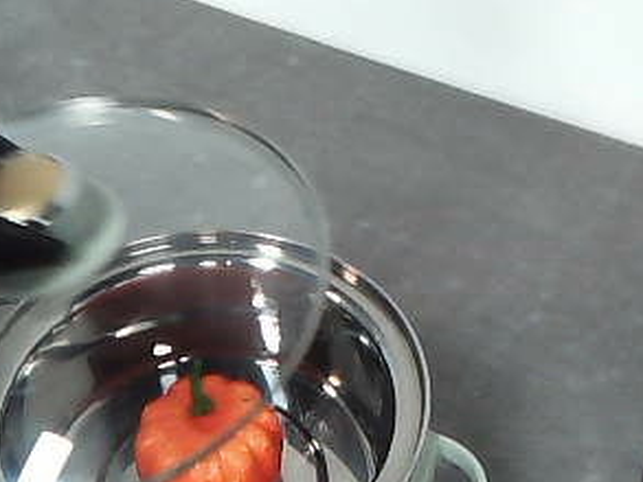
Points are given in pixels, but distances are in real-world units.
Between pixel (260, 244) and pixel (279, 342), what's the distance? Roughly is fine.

About 58 mm apart.

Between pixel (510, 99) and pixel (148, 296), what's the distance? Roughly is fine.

About 467 mm apart.

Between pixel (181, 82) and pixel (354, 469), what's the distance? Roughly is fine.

About 494 mm apart.

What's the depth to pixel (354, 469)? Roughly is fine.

578 mm.

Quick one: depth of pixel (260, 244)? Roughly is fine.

Close to 565 mm.

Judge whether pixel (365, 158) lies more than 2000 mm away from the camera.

No

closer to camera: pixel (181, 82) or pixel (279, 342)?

The nearer one is pixel (279, 342).

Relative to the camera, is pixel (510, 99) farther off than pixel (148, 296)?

Yes

